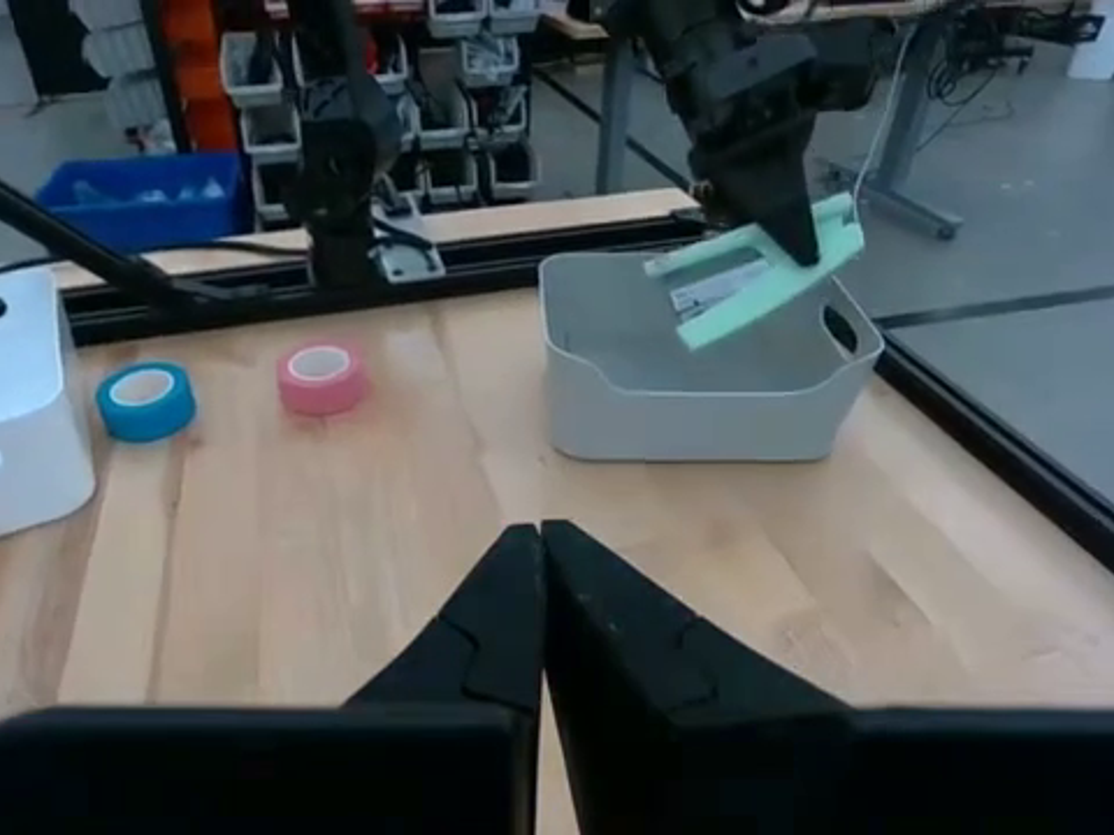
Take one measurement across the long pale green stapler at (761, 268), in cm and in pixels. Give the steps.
Actual size ~ 5.1 cm
Opposite edges: (745, 227), (777, 307)
Size in pixels = sqrt((777 - 745)**2 + (307 - 227)**2) = 86 px
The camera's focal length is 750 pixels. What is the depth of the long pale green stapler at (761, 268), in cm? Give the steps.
Depth = focal length * actual size / size in pixels = 750 * 5.1 / 86 = 44.5 cm
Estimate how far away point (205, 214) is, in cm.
211.3
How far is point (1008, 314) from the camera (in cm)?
227.8
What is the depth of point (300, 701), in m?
0.346
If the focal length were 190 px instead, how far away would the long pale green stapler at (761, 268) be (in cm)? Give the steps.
Depth = focal length * actual size / size in pixels = 190 * 5.1 / 86 = 11.3 cm
